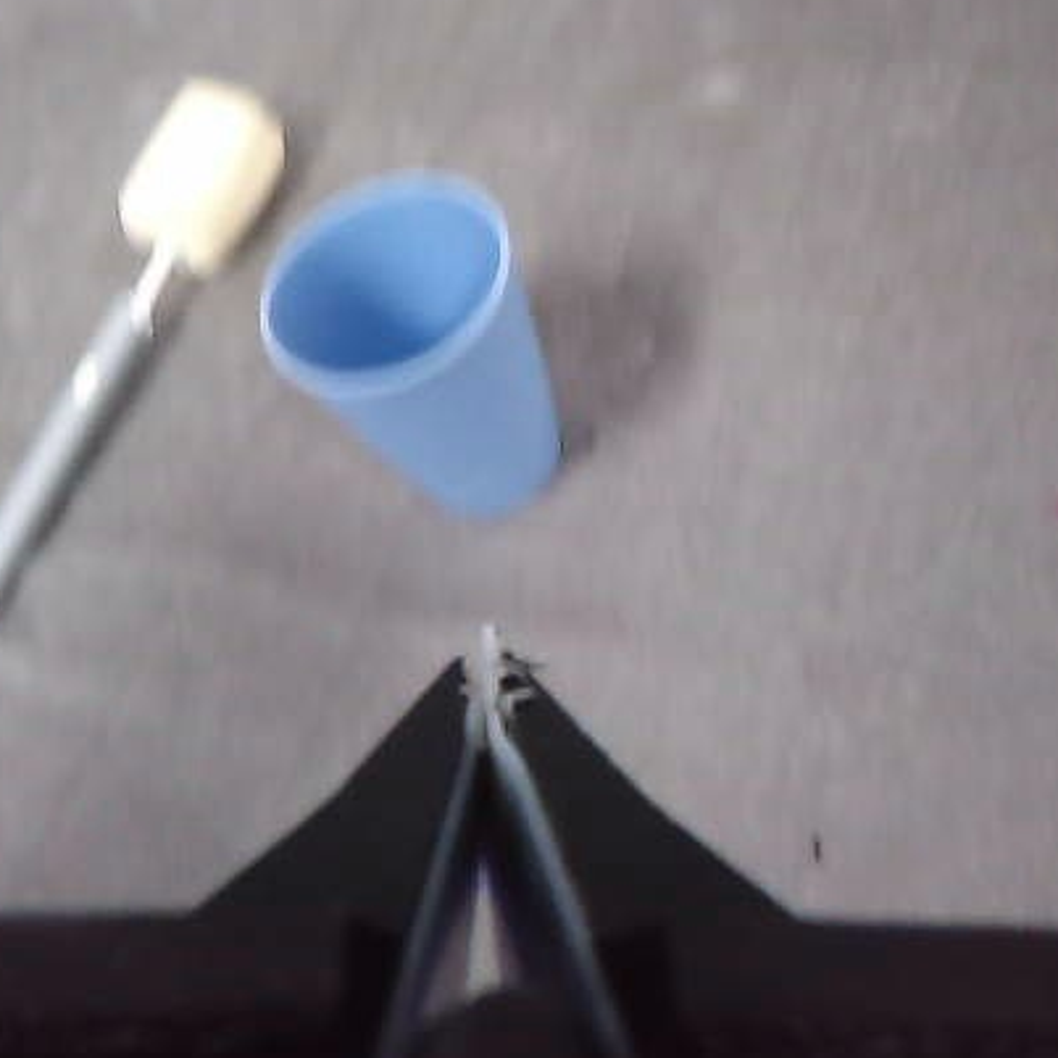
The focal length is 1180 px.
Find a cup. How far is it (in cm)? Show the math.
Pixel: (393, 303)
Edge pixels: (358, 189), (448, 508)
Span in pixels = sqrt((448 - 358)**2 + (508 - 189)**2) = 331 px
Actual span ~ 11.5 cm
Depth = focal length * actual span / span in pixels = 1180 * 11.5 / 331 = 41.0 cm
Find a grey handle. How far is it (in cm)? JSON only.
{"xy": [117, 351], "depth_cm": 52.5}
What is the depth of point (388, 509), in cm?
45.0
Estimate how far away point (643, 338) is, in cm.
45.1
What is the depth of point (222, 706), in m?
0.430
